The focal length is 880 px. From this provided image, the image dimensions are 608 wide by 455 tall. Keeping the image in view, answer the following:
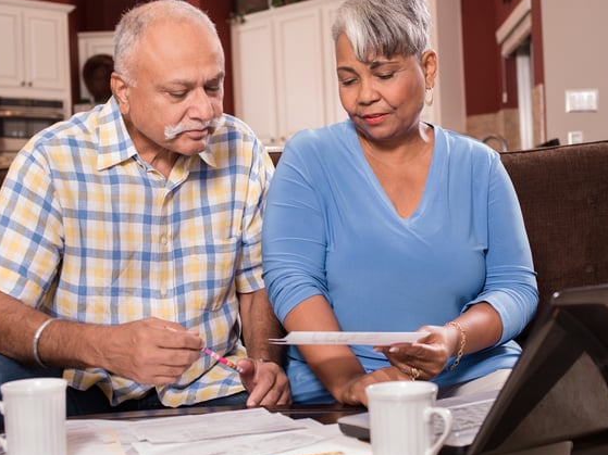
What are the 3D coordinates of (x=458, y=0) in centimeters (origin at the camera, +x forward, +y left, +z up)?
(703, -124, 183)

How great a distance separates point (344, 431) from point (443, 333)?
315 millimetres

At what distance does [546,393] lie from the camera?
0.90 meters

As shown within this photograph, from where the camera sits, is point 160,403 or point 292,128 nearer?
point 160,403

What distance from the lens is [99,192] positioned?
5.30 ft

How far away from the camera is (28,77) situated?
8.59 m

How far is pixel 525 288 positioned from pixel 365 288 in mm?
285

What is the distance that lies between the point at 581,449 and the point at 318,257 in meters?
0.63

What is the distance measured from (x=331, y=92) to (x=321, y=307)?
616 centimetres

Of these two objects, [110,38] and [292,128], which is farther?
[110,38]

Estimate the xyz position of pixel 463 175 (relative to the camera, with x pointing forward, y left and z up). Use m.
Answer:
(1.58, -0.29, 0.09)

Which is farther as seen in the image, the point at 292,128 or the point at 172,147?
the point at 292,128

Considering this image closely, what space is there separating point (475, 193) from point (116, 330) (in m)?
0.67

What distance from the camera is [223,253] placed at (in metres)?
1.68

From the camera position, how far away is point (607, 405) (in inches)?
40.2

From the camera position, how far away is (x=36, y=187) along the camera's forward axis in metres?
1.56

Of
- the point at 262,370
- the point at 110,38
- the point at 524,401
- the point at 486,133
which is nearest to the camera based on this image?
the point at 524,401

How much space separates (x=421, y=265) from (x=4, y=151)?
7604 millimetres

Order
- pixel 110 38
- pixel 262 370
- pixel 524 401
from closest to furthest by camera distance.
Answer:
pixel 524 401 → pixel 262 370 → pixel 110 38

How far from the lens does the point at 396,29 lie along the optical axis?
149 cm

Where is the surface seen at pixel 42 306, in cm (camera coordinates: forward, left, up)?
(162, 48, -15)

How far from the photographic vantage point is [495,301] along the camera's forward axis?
1.47 meters

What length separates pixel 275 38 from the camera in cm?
772
